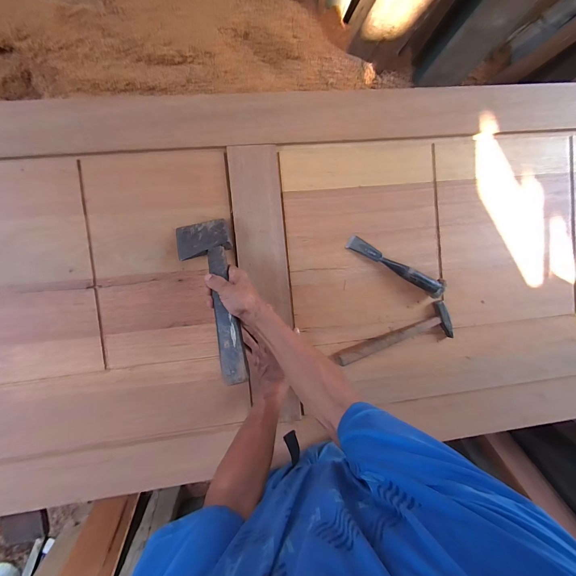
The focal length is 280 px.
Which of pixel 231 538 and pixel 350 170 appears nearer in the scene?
pixel 231 538

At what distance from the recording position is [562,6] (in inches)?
27.38

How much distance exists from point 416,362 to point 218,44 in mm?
838

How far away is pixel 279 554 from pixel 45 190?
0.722 meters

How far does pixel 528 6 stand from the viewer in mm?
620

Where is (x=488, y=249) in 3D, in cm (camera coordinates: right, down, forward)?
(47.5, -9.2, 67.0)

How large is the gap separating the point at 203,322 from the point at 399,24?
2.703 ft

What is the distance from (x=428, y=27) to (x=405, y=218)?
54.5 centimetres

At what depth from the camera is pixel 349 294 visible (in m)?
0.650

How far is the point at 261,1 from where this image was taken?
0.596m

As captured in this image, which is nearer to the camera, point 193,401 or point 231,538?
point 231,538

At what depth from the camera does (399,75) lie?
82.5 centimetres

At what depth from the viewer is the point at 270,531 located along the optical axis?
306 mm

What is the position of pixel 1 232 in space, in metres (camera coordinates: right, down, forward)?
(-0.571, -0.111, 0.564)

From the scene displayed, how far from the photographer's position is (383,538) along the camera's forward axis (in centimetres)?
22.9

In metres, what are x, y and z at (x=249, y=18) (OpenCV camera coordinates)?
(-0.081, -0.574, 0.603)

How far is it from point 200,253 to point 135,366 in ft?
0.922

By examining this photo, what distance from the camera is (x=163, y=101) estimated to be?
59.6 centimetres

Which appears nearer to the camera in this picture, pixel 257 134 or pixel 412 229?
pixel 257 134

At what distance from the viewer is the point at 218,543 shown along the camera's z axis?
0.308 metres

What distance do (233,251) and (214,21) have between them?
1.560 feet
